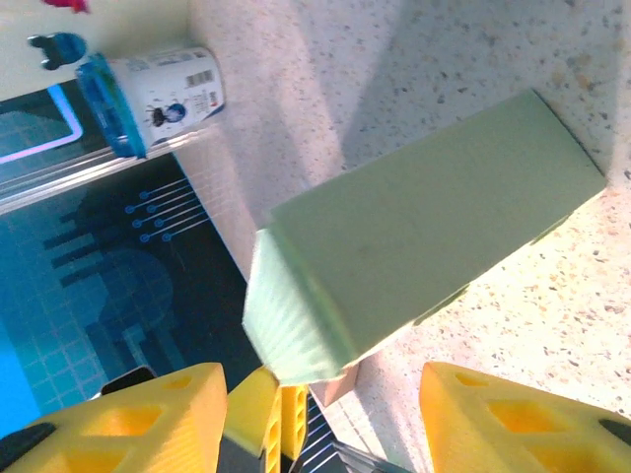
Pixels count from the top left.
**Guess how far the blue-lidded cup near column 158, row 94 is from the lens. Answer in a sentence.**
The depth of the blue-lidded cup near column 158, row 94 is 33 cm.

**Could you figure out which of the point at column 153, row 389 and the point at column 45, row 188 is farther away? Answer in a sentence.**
Looking at the point at column 153, row 389 and the point at column 45, row 188, the one further back is the point at column 45, row 188.

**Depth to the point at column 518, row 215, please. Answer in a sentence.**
The camera sees the point at column 518, row 215 at a depth of 11 cm.

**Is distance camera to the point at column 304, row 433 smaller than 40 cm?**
Yes

